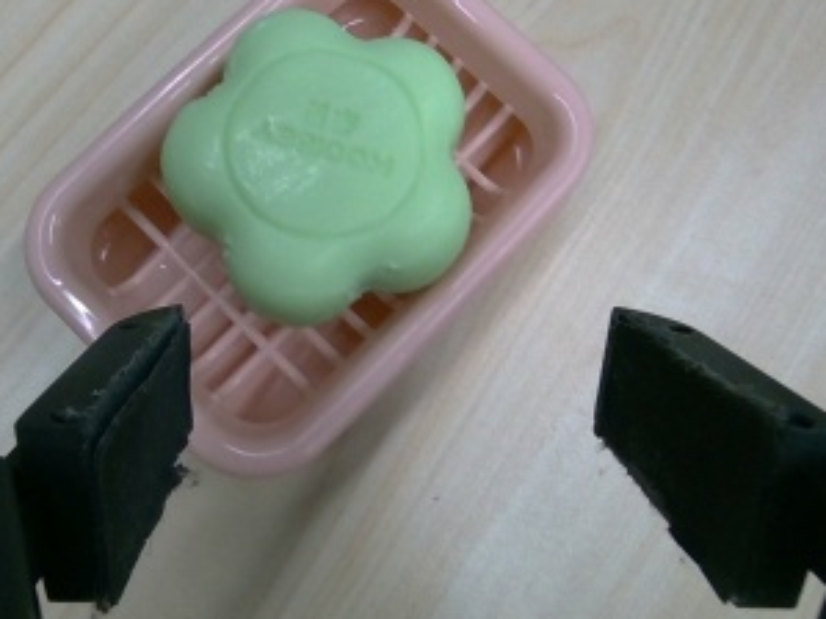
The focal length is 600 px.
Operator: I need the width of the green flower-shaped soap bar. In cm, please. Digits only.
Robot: 6.2
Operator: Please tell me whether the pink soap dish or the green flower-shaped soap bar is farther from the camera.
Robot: pink soap dish
